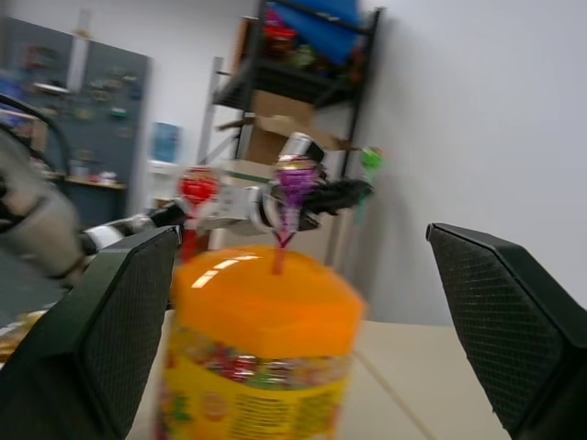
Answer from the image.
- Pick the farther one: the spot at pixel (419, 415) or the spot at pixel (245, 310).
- The spot at pixel (419, 415).
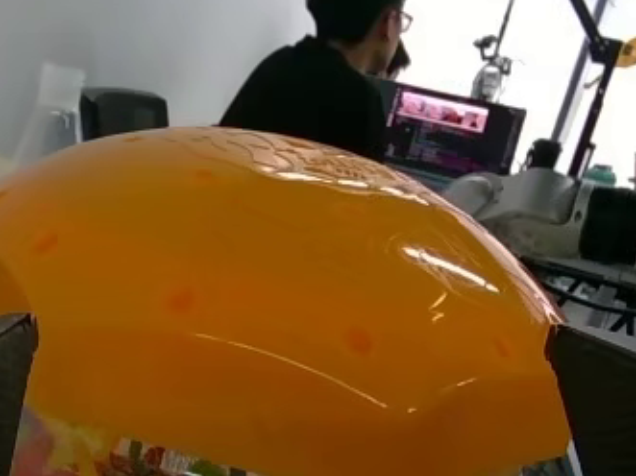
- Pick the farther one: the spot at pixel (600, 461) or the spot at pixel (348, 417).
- The spot at pixel (348, 417).
